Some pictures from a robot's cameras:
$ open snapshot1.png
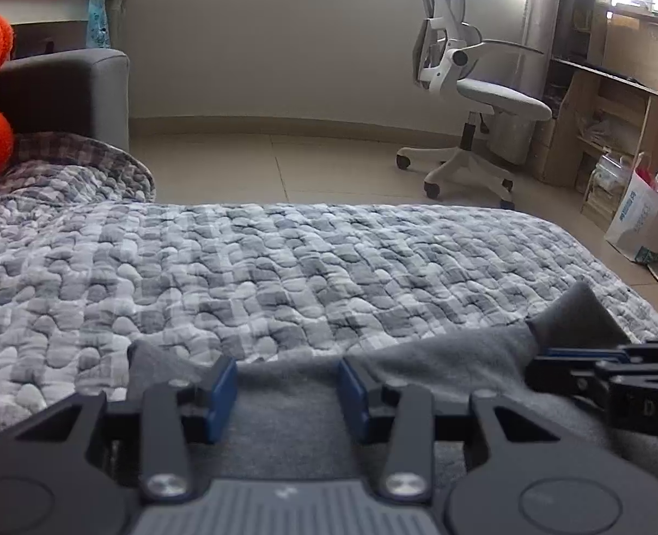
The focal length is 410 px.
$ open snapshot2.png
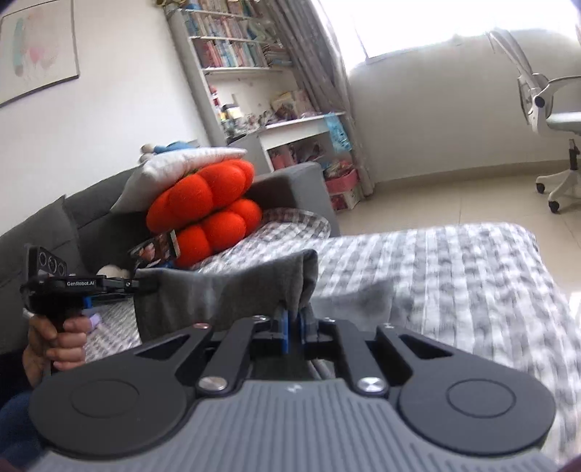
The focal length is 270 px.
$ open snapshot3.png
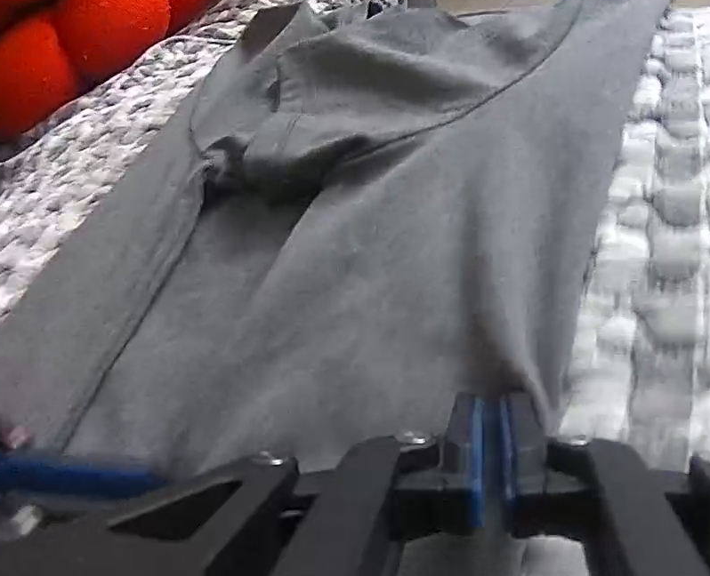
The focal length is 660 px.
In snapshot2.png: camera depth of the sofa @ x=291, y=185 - 0.804 m.
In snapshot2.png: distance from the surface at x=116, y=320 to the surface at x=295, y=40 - 2.297 m.
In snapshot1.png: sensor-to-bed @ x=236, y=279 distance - 0.256 m.
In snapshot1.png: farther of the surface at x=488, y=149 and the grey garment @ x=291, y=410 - The surface at x=488, y=149.
